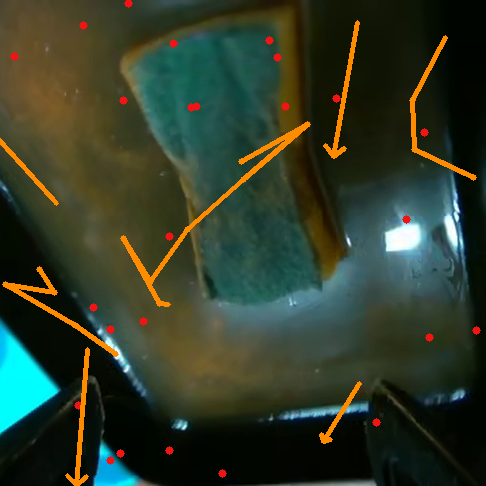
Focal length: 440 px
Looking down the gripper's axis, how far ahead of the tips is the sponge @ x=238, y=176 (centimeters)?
around 7.1cm
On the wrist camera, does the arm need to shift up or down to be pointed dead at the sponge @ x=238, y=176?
up
